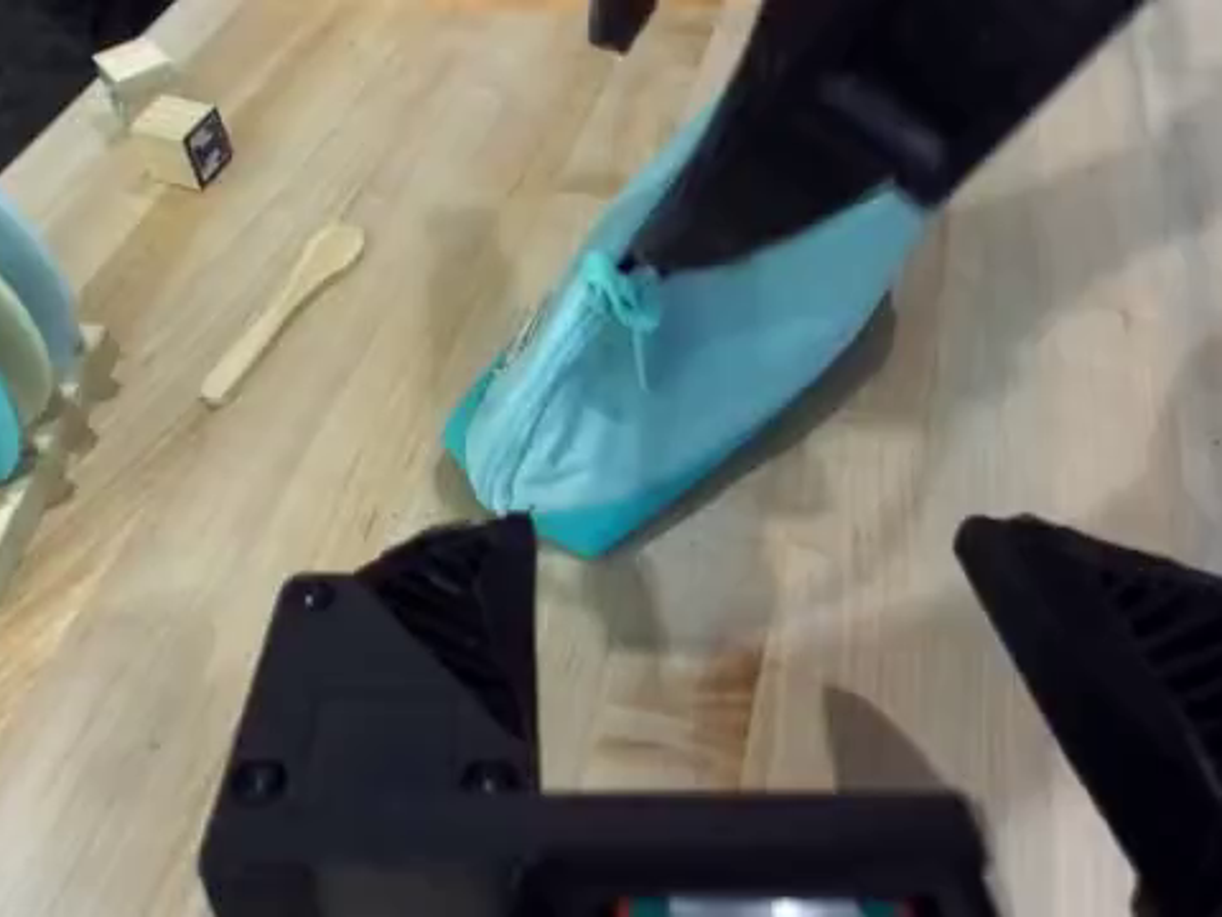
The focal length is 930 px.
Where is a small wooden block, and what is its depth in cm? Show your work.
Location: (182, 136)
Opposite edges: (162, 99), (206, 185)
Span in pixels = sqrt((206 - 162)**2 + (185 - 99)**2) = 97 px
Physical span ~ 4.4 cm
Depth = focal length * physical span / span in pixels = 930 * 4.4 / 97 = 42.2 cm
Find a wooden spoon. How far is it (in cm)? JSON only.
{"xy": [334, 245], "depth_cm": 42.0}
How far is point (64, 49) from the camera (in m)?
2.119
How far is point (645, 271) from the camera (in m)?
0.264
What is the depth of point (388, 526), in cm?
33.9
